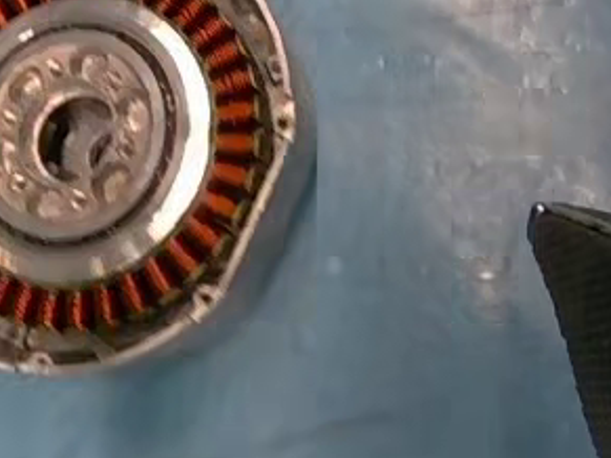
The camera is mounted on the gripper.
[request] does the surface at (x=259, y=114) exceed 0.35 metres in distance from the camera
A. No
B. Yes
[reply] A.
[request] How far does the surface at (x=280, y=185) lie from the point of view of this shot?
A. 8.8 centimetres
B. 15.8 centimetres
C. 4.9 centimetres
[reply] B.
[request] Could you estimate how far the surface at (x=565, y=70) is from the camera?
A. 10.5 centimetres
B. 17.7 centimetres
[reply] B.
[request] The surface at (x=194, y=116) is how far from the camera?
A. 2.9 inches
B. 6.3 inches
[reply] B.
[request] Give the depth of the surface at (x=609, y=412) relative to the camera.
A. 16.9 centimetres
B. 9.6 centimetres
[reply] B.
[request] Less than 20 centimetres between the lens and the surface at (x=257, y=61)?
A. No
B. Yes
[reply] B.
